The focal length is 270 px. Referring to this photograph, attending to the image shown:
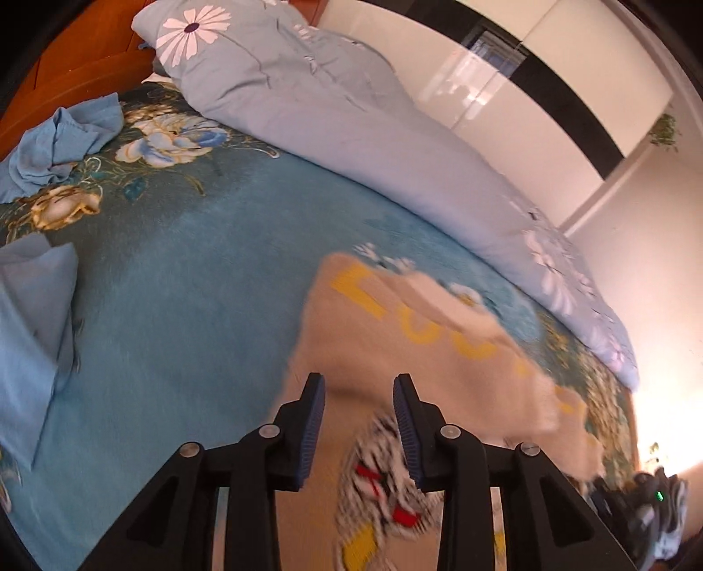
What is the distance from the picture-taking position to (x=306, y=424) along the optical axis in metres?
0.082

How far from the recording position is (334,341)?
17.4 cm

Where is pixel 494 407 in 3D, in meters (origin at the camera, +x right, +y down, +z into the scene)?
(0.133, 0.093, 0.223)

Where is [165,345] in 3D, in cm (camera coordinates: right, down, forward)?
(-13.9, 2.7, 16.4)

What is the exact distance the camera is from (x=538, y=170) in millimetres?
1215

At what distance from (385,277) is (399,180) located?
220mm

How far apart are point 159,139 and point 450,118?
1457 mm

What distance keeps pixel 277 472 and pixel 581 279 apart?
1066 millimetres

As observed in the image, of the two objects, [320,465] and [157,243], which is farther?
[157,243]

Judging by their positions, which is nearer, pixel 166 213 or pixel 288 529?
pixel 288 529

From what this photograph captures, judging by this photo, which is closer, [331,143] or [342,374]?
[342,374]

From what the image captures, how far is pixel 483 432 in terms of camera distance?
0.211m

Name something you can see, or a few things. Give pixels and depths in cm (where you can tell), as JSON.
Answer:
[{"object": "light blue daisy duvet", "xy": [351, 131], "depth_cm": 40.0}, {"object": "beige fuzzy sweater", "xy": [395, 342], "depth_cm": 20.8}, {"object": "blue floral bed cover", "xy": [175, 281], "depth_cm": 19.3}, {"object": "wardrobe", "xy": [527, 79]}]

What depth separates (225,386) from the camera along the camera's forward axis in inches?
6.75

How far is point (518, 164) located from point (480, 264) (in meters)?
1.348

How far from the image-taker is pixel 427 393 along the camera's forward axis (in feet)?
0.647

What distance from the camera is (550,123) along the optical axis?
97.4 centimetres

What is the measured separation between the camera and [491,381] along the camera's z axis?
23.2 cm
